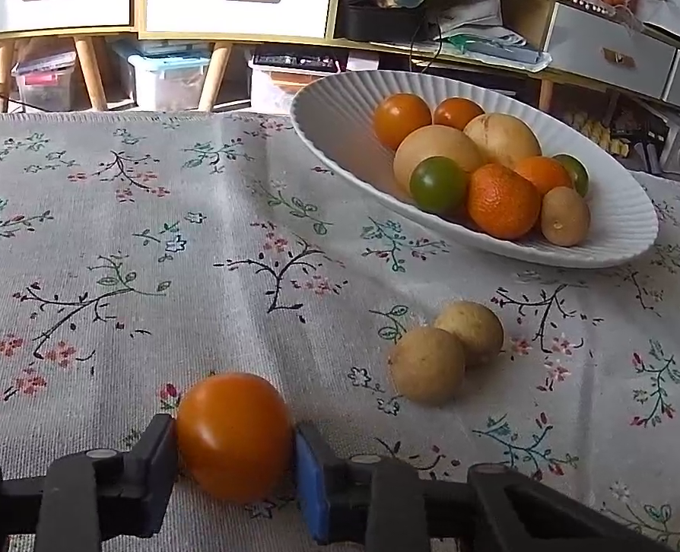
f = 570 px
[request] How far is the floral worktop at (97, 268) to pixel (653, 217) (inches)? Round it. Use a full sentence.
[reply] The distance separating the floral worktop at (97, 268) and pixel (653, 217) is roughly 11 in.
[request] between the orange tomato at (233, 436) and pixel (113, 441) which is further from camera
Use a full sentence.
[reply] Of the orange tomato at (233, 436) and pixel (113, 441), the more distant from the viewpoint is pixel (113, 441).
